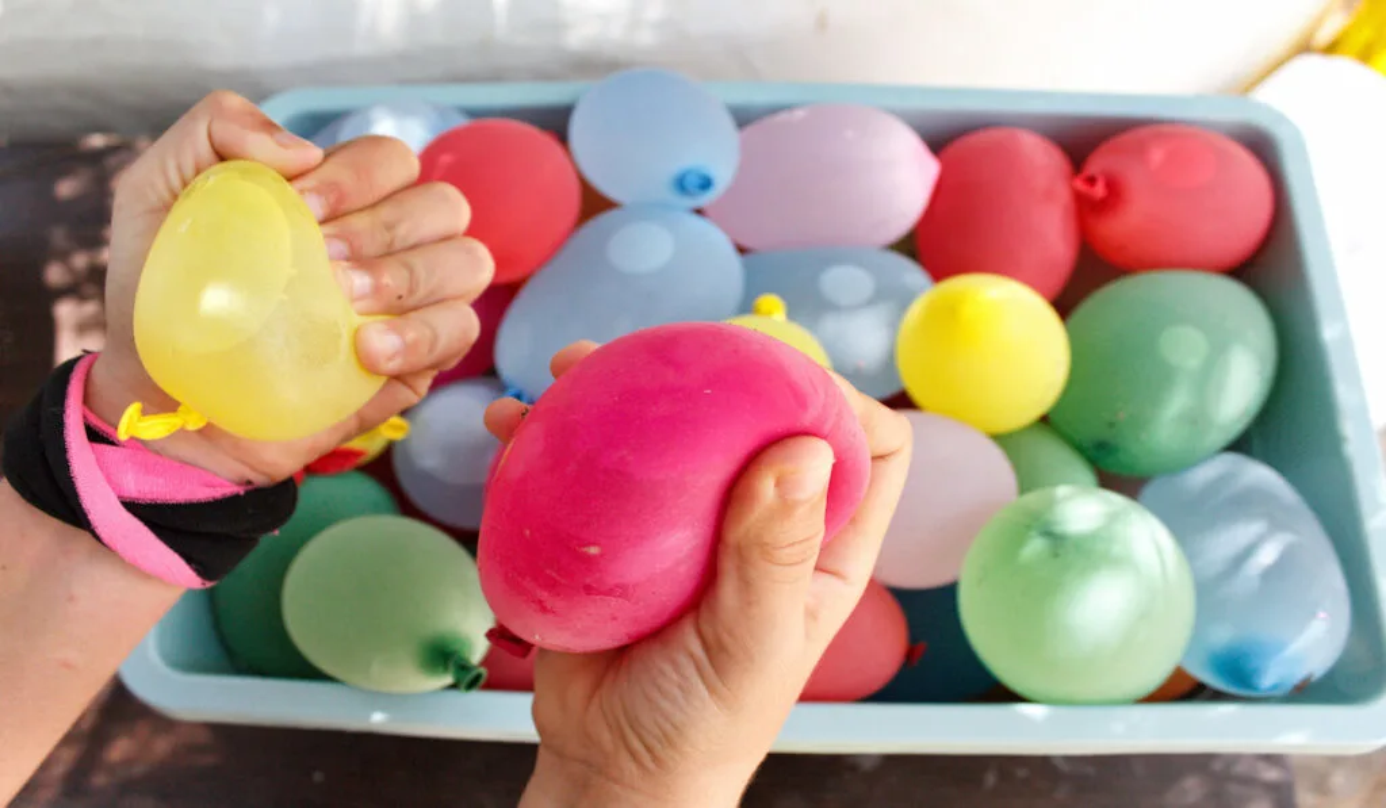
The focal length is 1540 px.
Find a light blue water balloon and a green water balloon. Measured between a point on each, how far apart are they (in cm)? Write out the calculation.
Light blue water balloon: pixel (619, 288), depth ≈ 47.7 cm
Green water balloon: pixel (1078, 596), depth ≈ 42.7 cm
Difference in the image plane ≈ 15.7 cm
Depth difference = 47.7 − 42.7 = 5.0 cm
Distance = √(difference in the image plane² + depth difference²) = √(15.7² + 5.0²) = 16.5 cm
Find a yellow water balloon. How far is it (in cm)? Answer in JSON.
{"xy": [245, 313], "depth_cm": 35.9}
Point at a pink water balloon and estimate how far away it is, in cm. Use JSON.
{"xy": [826, 179], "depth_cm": 50.3}
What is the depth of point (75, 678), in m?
0.417
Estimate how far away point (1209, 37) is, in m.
0.599
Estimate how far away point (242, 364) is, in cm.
36.4
